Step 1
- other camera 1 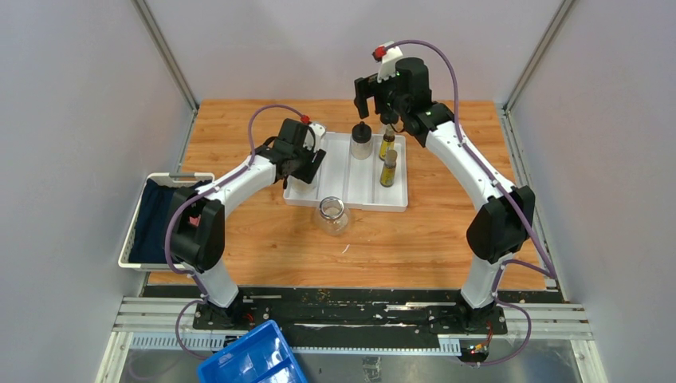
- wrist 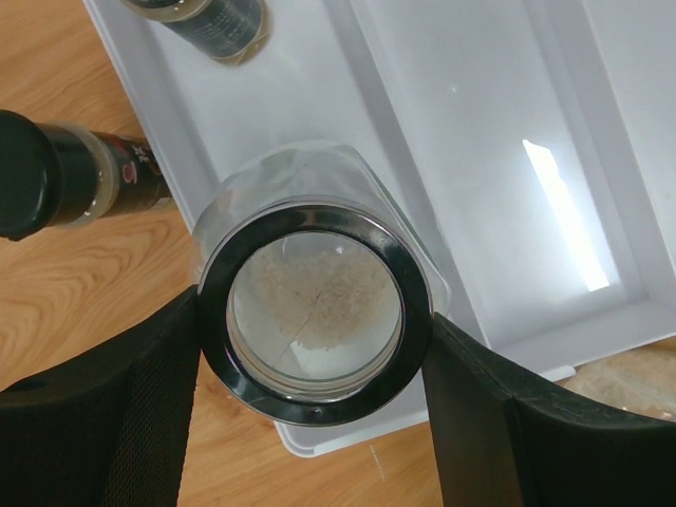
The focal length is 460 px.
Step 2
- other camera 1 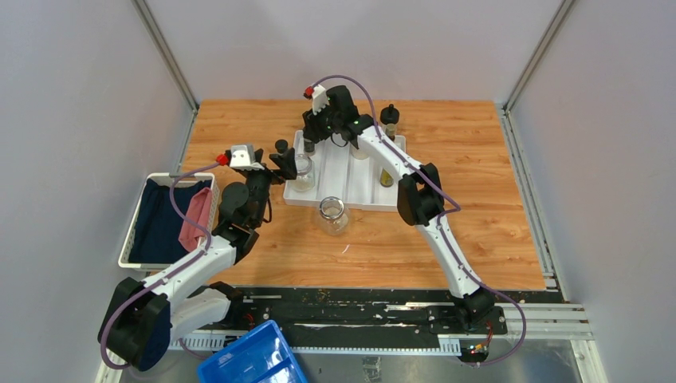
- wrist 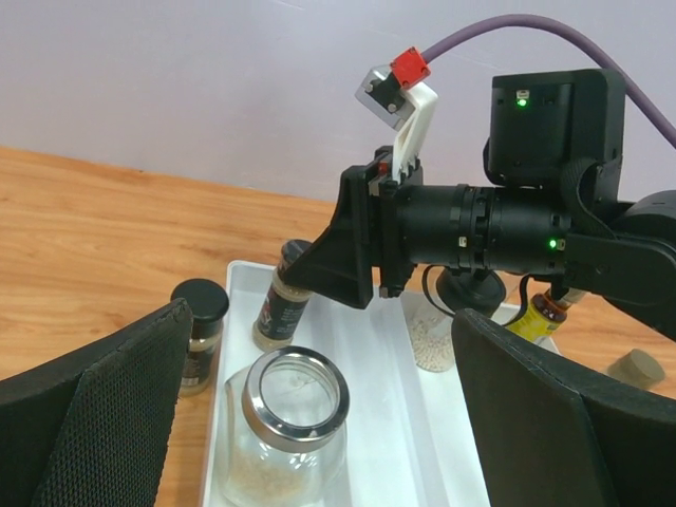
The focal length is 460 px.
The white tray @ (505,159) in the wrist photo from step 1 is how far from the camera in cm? approximately 21.9 cm
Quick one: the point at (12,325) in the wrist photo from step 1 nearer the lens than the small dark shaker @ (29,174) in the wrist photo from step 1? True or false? false
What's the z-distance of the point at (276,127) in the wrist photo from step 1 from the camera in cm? approximately 23.0 cm
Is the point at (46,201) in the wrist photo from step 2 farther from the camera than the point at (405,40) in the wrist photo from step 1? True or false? true
